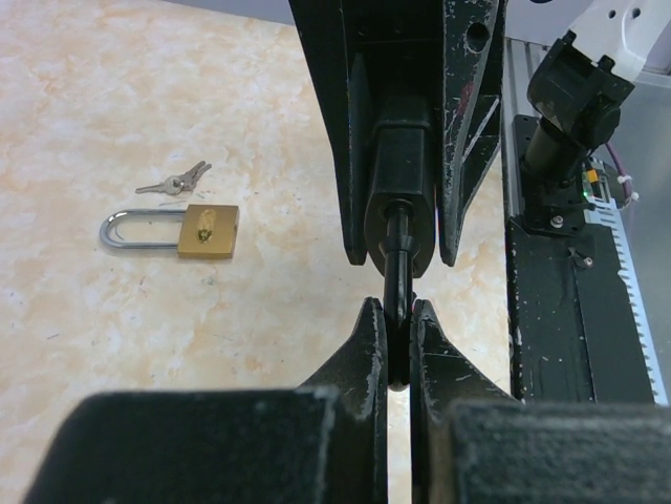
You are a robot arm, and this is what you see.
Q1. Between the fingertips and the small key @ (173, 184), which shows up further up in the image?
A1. the small key @ (173, 184)

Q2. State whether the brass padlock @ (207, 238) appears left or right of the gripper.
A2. left

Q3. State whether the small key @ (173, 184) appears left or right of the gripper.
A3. left

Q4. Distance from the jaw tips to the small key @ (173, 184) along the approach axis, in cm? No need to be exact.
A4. 26

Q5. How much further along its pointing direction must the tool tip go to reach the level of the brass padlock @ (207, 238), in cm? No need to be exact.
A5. 19

